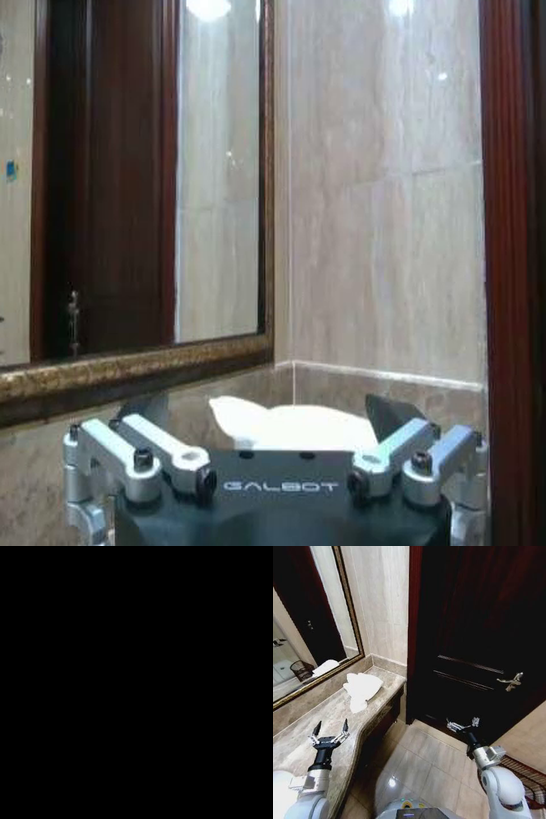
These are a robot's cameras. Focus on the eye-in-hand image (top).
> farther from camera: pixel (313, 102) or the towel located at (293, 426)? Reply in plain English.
Pixel (313, 102) is the farther one.
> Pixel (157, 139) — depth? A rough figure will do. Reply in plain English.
Depth: 1360 mm.
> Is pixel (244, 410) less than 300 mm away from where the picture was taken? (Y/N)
N.
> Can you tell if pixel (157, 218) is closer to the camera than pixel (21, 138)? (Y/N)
Y.
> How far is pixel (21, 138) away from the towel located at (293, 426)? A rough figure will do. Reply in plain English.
Best guess: 1612 mm.
